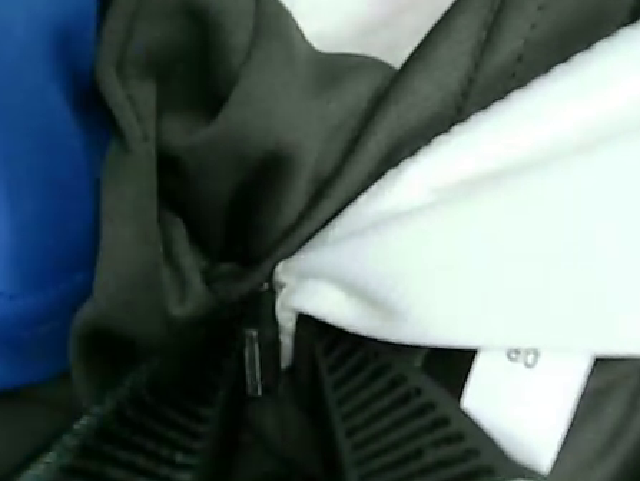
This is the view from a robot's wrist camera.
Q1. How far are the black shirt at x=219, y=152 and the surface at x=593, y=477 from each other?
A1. ~8.5 centimeters

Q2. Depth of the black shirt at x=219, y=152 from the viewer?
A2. ~11.3 centimeters

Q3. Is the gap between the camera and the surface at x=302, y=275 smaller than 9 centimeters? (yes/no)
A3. no

